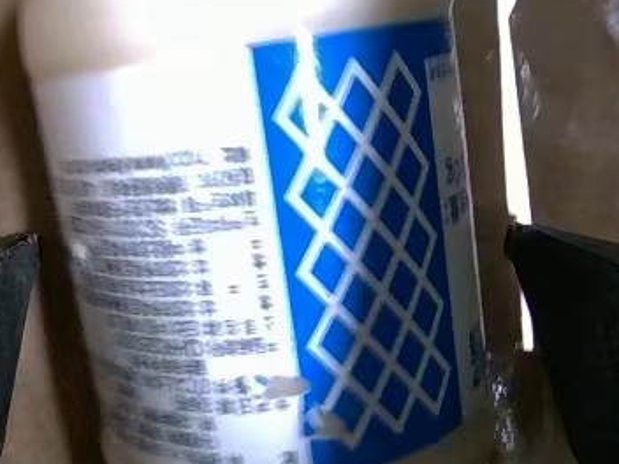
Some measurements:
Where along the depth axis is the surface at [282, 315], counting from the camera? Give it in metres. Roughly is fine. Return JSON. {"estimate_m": 0.08}
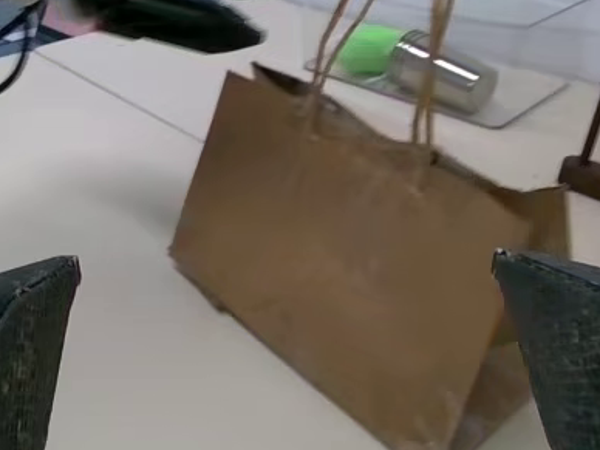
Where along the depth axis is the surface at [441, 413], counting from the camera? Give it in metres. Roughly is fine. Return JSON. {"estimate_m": 0.25}
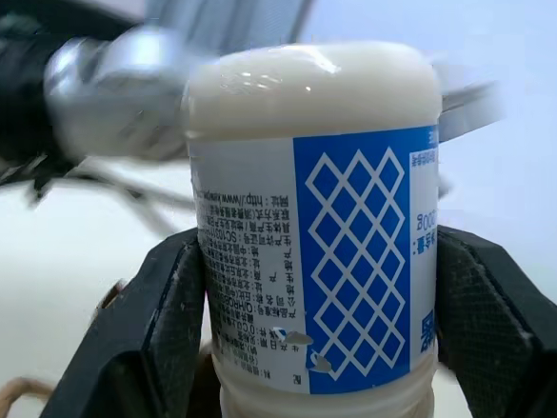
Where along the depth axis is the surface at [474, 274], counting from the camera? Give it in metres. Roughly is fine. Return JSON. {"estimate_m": 0.07}
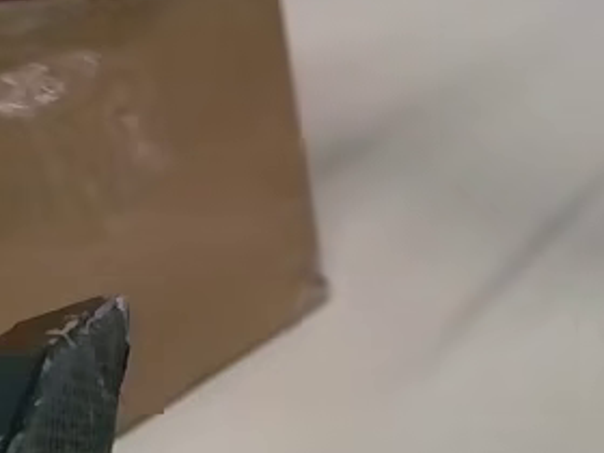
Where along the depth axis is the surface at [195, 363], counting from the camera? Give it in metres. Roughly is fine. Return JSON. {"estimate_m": 0.28}
